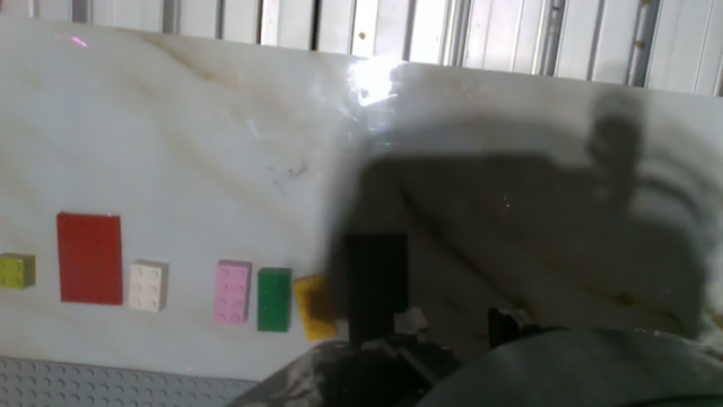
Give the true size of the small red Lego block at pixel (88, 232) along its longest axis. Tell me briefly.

4.6 cm.

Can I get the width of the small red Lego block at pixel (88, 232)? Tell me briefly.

It measures about 3.2 cm.

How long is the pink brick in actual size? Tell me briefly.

3.3 cm, roughly.

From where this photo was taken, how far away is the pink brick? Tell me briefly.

It's 26.1 cm away.

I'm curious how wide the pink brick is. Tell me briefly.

1.7 cm, roughly.

